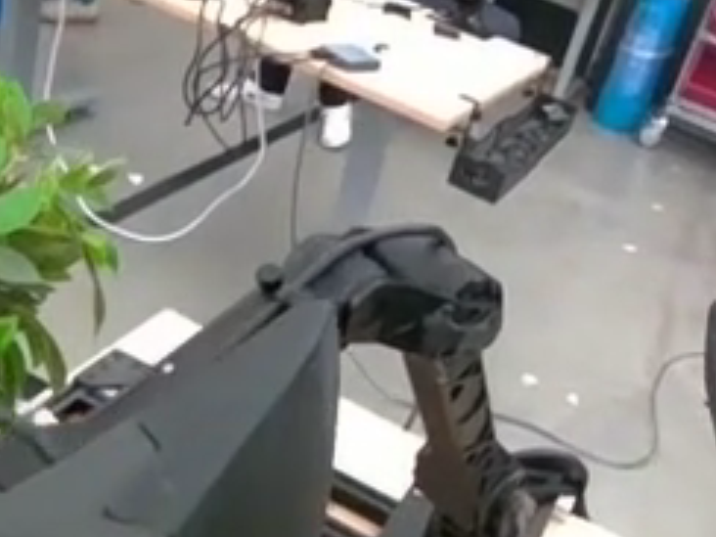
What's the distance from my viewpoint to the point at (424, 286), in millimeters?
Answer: Looks like 539 millimeters.
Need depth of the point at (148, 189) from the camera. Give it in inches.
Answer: Around 120.1 inches.
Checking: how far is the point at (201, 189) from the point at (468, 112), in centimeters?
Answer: approx 125.7 centimeters
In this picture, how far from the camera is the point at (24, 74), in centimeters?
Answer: It's about 313.9 centimeters away.
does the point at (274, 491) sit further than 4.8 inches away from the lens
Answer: no
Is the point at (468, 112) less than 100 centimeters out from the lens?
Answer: no
